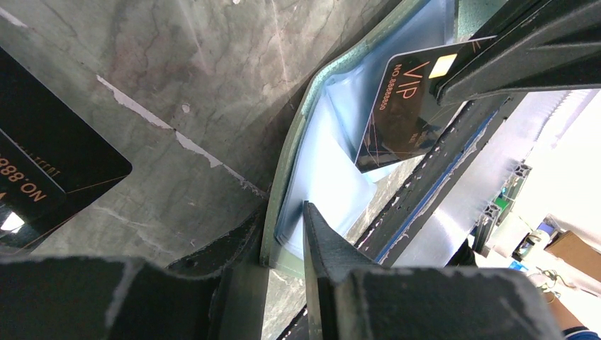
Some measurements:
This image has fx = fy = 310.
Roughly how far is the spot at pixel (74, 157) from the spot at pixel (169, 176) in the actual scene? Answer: 0.032 metres
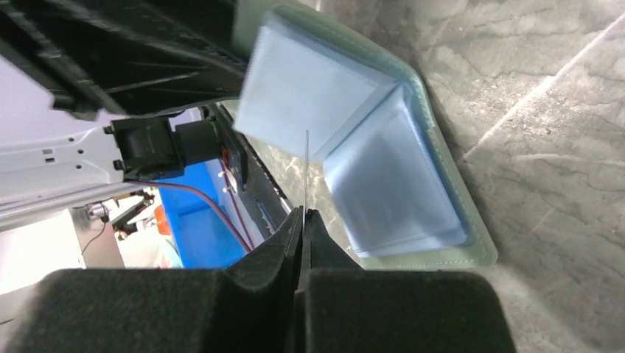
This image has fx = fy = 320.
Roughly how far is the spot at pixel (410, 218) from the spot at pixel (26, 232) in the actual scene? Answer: 2.599 metres
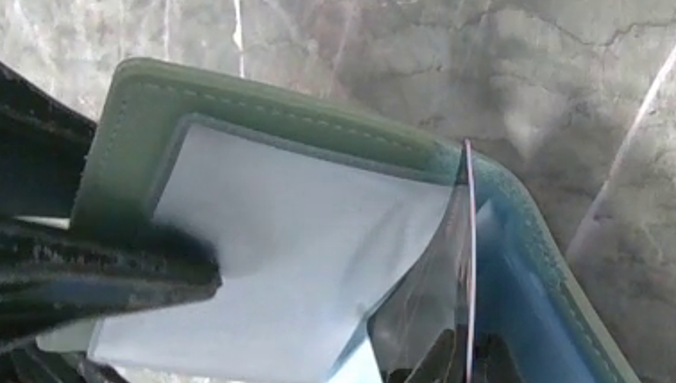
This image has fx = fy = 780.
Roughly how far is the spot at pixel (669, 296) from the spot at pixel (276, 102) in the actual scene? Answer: 0.082 metres
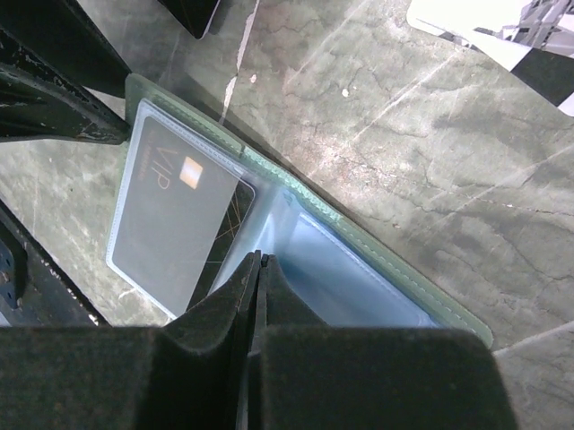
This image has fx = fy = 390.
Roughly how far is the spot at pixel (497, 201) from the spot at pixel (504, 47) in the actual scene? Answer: 0.039 metres
